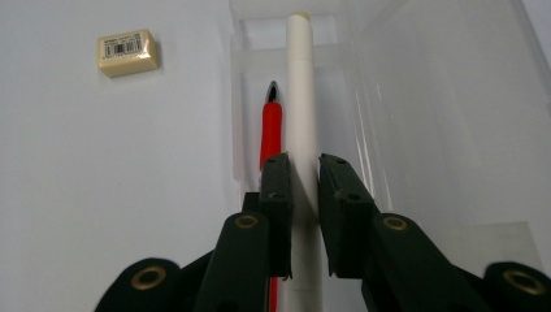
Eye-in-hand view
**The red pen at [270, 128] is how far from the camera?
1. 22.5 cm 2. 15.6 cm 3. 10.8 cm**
2

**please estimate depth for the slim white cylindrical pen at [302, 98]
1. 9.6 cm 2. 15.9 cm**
1

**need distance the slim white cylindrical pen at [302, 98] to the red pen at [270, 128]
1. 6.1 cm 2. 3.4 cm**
1

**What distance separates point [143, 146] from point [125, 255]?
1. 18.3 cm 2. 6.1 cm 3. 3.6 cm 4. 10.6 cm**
2

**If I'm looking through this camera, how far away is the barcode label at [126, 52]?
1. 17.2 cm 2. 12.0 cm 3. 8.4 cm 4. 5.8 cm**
1

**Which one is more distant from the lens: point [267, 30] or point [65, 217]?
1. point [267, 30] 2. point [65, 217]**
1

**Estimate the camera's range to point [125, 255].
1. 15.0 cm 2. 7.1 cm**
1

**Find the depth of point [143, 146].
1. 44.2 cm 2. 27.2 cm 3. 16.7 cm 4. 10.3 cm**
3

